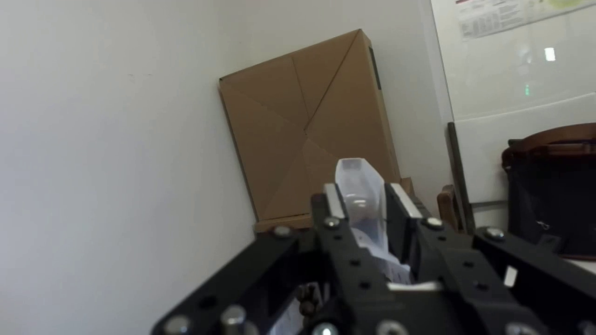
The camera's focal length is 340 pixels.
what depth is the cardboard box at pixel column 308, row 117 at
In m, please.
=> 1.206
what depth is the spot at pixel column 221, row 194 at
In m, please.
=> 1.150
what depth is the spot at pixel column 425, row 244 at
In m, please.
=> 0.118
what depth is the spot at pixel column 457, row 169 at
In m, please.
=> 1.324
what depth is the spot at pixel column 425, row 135 at
In m, please.
=> 1.322
what depth is the spot at pixel column 144, row 242 at
In m, please.
=> 0.800
How much distance lies between the cardboard box at pixel column 308, row 117 and the spot at pixel column 463, row 239, point to point? In m, please.
=> 1.104
